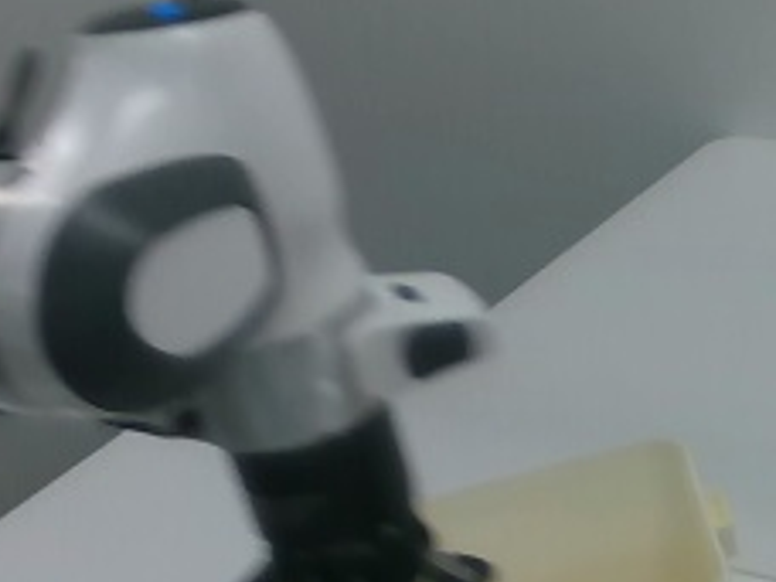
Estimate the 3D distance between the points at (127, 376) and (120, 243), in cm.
4.9
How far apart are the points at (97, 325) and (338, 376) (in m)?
0.14
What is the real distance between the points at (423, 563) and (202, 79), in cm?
23.8
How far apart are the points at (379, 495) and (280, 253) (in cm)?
12.2
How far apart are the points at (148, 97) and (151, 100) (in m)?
0.002
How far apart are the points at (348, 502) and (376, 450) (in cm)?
2.5
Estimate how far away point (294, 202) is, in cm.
82.2
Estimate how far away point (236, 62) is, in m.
0.79
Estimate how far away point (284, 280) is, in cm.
83.0
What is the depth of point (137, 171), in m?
0.76
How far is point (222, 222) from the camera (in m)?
0.77
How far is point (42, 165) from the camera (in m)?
0.76
